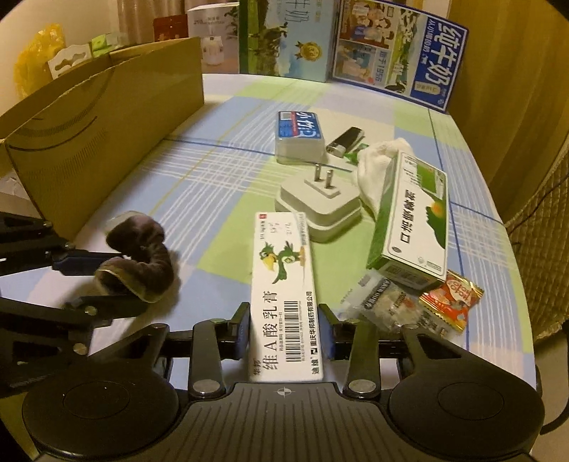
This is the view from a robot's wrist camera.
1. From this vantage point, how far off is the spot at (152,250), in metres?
0.169 metres
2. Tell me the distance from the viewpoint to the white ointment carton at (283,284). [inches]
5.8 inches
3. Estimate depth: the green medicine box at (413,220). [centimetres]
18.4 centimetres
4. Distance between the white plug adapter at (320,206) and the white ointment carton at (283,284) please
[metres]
0.090 metres
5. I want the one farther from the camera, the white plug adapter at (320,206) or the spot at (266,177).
the spot at (266,177)
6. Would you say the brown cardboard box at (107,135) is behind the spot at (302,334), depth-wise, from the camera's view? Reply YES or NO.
YES
